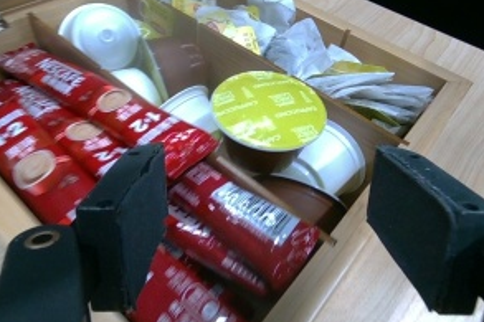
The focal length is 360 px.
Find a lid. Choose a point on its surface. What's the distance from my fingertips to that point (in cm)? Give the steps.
Where the fingertips would meet: at (263, 172), depth ≈ 11.4 cm
Lid: at (270, 114), depth ≈ 15.9 cm
Ahead = object depth - fingertip depth = 15.9 - 11.4 = 4.5 cm
Right of the fingertips ≈ 0.7 cm
Down from the fingertips ≈ -2.3 cm
Straight-line distance = sqrt(ahead^2 + right^2 + down^2) = sqrt(4.5^2 + 0.7^2 + (-2.3)^2) = 5.1 cm
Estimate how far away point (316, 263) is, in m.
0.12
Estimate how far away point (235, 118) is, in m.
0.16
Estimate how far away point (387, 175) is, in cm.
8.2
